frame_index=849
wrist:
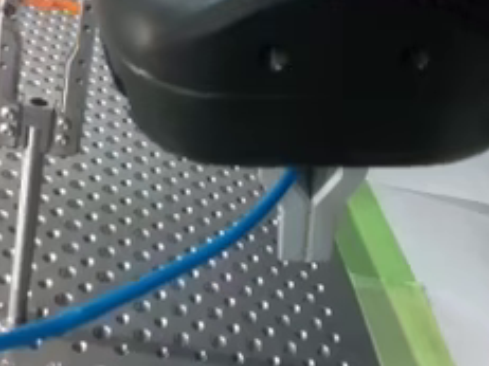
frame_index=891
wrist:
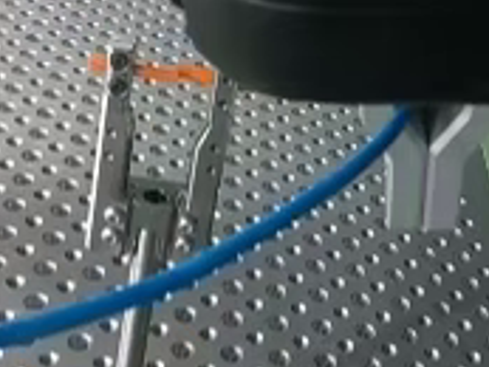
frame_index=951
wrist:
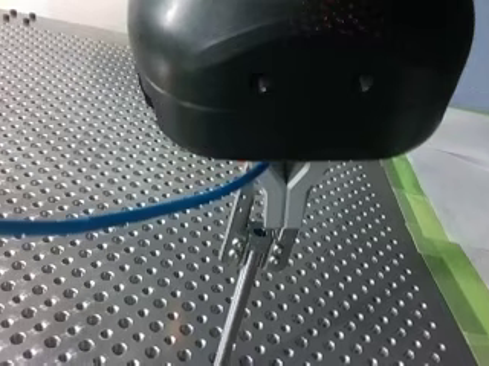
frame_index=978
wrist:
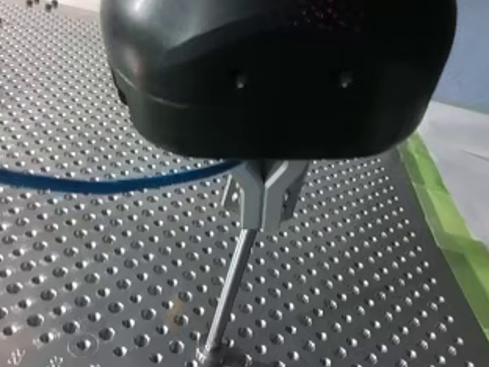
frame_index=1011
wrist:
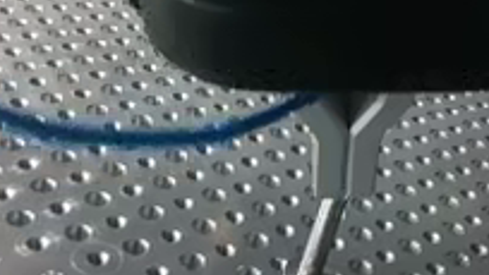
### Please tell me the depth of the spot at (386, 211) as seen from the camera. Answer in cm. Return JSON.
{"result_cm": 30.1}

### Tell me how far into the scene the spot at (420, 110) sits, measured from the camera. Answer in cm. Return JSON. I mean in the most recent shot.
{"result_cm": 38.7}

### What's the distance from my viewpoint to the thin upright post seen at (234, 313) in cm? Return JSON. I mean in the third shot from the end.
{"result_cm": 24.0}

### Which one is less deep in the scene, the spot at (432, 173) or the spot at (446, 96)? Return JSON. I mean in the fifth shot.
{"result": "spot at (432, 173)"}

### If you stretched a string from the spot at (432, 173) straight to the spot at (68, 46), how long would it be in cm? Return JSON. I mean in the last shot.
{"result_cm": 18.8}

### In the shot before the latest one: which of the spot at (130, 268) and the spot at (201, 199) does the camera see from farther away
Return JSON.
{"result": "spot at (201, 199)"}

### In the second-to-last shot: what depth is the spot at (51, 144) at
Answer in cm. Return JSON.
{"result_cm": 41.7}

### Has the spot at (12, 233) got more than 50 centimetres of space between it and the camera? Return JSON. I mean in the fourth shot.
{"result": false}

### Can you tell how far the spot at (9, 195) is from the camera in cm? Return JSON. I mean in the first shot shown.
{"result_cm": 38.7}

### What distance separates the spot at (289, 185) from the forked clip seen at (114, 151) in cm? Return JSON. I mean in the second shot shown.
{"result_cm": 24.8}

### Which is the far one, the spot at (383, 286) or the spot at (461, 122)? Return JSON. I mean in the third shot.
{"result": "spot at (461, 122)"}

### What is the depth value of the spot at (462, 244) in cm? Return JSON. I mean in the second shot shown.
{"result_cm": 44.6}

